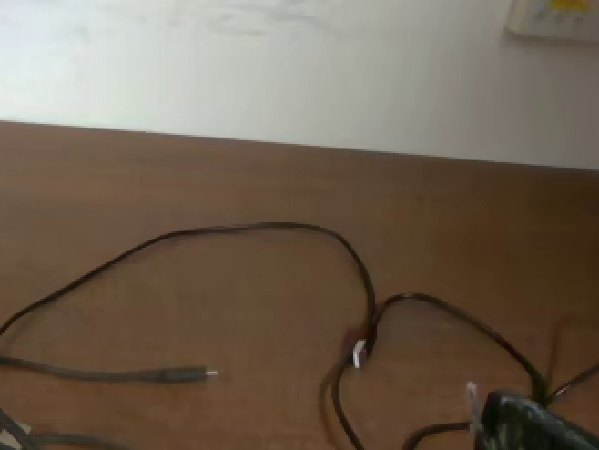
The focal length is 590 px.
If I'm looking through this camera, how far away is pixel (490, 378)?
=> Roughly 0.382 m.
Work out how far pixel (86, 110) is from the camera's viewpoint.
=> Roughly 0.587 m.
Given 0.29 m, is pixel (443, 8) nearer the camera than that? (Y/N)
=> N.
depth of pixel (237, 6)
=> Roughly 0.564 m.
What's the camera's distance to pixel (297, 106)?
=> Roughly 0.631 m.
Work out how far pixel (237, 6) is from pixel (86, 110).
=> Roughly 0.188 m.
Nearer to camera: pixel (77, 128), or pixel (212, 367)?
=> Pixel (212, 367).
Could you work out the distance between pixel (490, 378) and pixel (297, 106)?
=> Roughly 0.350 m.
